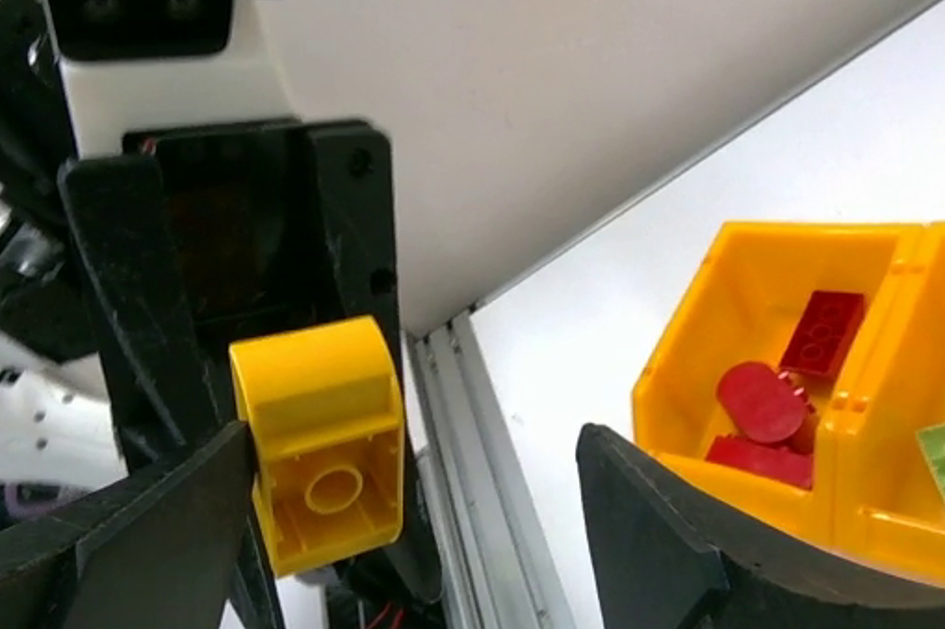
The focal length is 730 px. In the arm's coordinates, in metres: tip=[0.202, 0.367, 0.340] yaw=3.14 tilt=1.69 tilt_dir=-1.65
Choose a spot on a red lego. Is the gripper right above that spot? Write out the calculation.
Red lego: pixel (830, 320)
Going straight down, the gripper lands: below the picture
Offset right in the picture ≈ 0.109 m
Offset up in the picture ≈ 0.251 m
Picture right, in the arm's axes = (cos(yaw), sin(yaw)) = (cos(3.14), sin(3.14)) = (-1.000, 0.002)
Picture up, in the arm's axes = (-sin(yaw), cos(yaw)) = (-0.002, -1.000)
Move = offset right × picture right + offset up × picture up = 0.109 × (-1.000, 0.002) + 0.251 × (-0.002, -1.000) = (-0.110, -0.251) m
Goal = tip + move = (0.202, 0.367) + (-0.110, -0.251) = (0.092, 0.116) m
Distance to move = √((-0.110)² + (-0.251)²) = 0.274 m
Lined up (within 0.02 m)? 0.274 ≥ 0.02, so no
